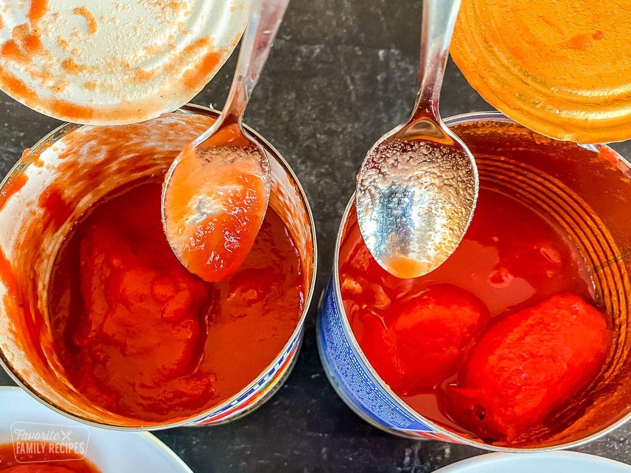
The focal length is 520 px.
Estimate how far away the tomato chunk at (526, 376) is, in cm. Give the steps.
Endpoints: (454, 421), (597, 309)
Actual span ≈ 5.9 cm
Span in pixels = √((597 - 454)² + (421 - 309)²) = 182 px
Distance from the camera = focal length × actual span / span in pixels = 520 × 5.9 / 182 = 16.9 cm
